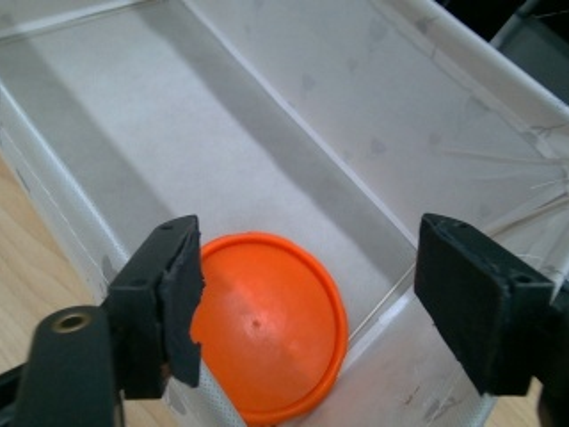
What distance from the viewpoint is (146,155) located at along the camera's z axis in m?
0.37

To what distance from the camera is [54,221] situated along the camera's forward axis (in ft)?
0.56

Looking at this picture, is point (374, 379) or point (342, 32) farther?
point (342, 32)

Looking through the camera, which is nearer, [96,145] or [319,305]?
[319,305]

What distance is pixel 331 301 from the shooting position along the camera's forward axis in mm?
334

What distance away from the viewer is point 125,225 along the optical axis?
0.33m

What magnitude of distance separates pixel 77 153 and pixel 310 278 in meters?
0.24

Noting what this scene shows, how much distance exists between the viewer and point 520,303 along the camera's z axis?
0.07 m

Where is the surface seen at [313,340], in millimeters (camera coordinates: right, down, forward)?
(24, 104, 317)

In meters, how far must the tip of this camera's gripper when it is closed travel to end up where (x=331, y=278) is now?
0.23

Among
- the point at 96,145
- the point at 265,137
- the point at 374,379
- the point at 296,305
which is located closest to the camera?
the point at 374,379

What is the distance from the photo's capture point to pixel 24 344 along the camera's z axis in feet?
0.89

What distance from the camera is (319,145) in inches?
16.80

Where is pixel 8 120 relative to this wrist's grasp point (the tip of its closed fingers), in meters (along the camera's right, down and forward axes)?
(-0.117, -0.044, 0.038)

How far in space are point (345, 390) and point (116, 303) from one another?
0.875ft

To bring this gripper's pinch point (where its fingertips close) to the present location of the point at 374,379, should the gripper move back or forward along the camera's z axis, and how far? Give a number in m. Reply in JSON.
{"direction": "forward", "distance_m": 0.151}

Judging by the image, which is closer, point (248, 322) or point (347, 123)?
point (248, 322)

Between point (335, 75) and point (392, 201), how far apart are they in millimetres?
138

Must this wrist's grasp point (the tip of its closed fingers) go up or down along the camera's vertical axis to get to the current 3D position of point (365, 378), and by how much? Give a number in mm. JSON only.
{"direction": "down", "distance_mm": 114}

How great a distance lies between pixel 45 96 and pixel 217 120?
167 mm

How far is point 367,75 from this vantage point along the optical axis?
0.35 m

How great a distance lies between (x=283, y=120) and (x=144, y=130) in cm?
14.8

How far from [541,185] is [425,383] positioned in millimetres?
178

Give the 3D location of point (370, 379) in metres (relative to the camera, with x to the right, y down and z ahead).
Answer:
(0.060, 0.116, 0.270)

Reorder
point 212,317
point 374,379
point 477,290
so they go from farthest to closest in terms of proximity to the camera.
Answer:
point 212,317
point 374,379
point 477,290

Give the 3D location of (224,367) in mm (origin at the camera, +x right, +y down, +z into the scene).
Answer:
(-45, 116, 291)

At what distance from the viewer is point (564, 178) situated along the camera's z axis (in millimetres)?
268
